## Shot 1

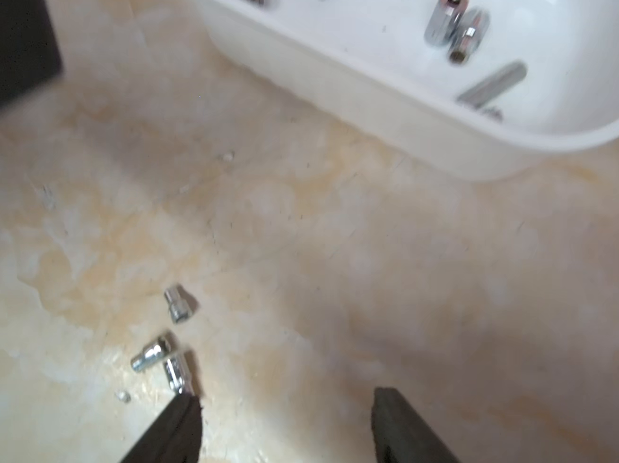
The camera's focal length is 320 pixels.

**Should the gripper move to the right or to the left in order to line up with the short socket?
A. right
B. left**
A

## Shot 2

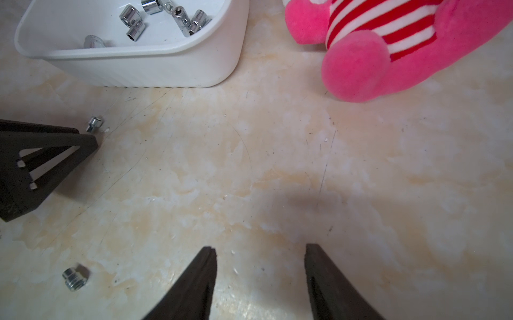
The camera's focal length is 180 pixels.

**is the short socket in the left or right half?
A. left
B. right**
A

